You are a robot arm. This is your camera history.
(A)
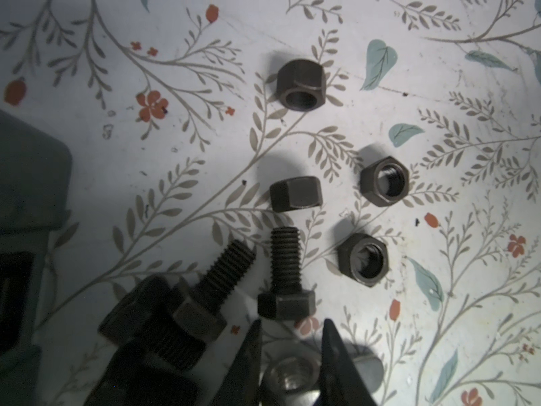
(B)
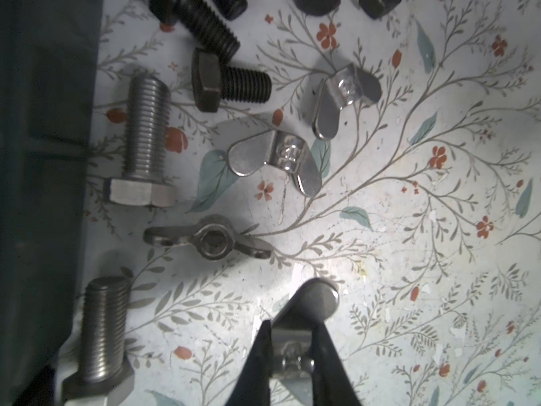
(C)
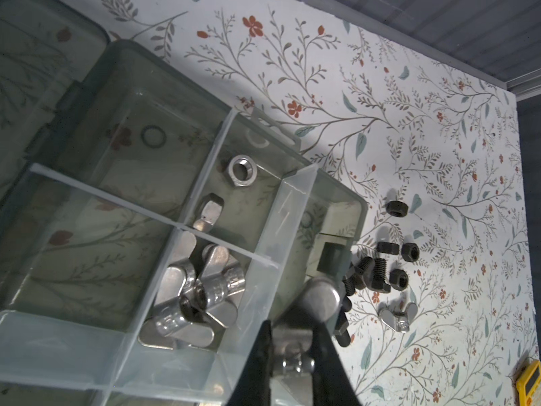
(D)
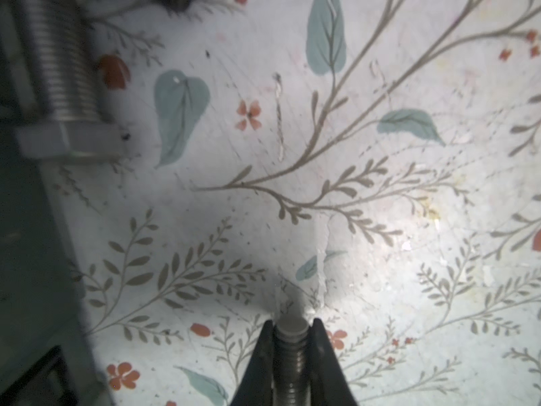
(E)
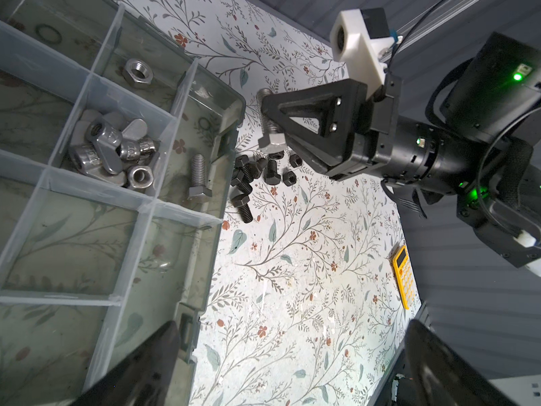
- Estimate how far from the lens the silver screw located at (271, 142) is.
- approx. 19.7 cm
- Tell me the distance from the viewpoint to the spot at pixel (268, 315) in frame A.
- approx. 8.7 cm
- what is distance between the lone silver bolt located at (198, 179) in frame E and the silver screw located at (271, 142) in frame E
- approx. 10.6 cm
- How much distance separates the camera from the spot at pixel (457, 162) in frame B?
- approx. 15.4 cm
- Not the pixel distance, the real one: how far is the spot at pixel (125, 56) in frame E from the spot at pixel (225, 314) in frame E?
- approx. 28.1 cm
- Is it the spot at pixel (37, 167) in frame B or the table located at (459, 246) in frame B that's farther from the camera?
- the table located at (459, 246) in frame B
